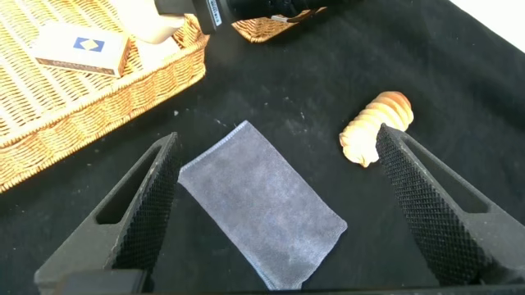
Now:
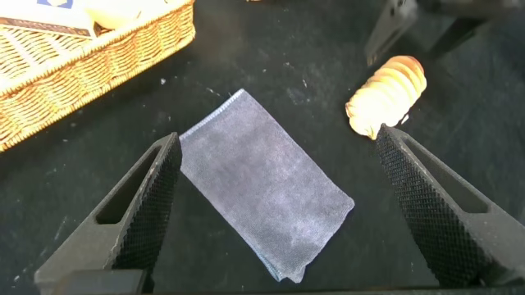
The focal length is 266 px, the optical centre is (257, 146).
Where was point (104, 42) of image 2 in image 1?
[129, 81]
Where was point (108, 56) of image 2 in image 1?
[131, 92]
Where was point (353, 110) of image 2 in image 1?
[346, 140]
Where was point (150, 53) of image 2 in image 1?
[166, 89]
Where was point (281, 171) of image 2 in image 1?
[280, 195]
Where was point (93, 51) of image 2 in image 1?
[119, 88]
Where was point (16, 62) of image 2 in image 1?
[52, 96]
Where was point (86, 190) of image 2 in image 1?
hidden
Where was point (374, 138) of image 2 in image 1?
[365, 164]
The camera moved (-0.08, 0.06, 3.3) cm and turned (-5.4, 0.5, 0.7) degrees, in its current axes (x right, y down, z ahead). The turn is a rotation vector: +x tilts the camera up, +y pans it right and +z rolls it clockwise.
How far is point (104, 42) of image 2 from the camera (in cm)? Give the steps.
Same point in image 1: (129, 81)
Lens distortion: small
Without the rotation = (129, 81) rotated by (5.4, -0.5, -0.7) degrees = (122, 55)
Disparity in x = 122 - 104 = 18 px
Pixels from centre = 122 - 257 = -135 px
Depth = (focal length * move right - pixels from centre * move ahead) / disparity = (266 * (-0.08) - (-135) * 3.3) / 18 = (-21.28 - (-445.5)) / 18 = 424.22 / 18 = 23.6 cm
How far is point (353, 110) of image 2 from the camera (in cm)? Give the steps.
Same point in image 1: (346, 140)
Lens distortion: small
Without the rotation = (346, 140) rotated by (5.4, -0.5, -0.7) degrees = (344, 114)
Disparity in x = 344 - 353 = -9 px, too small to triangulate
Depth by eye ≈ 32.7 cm
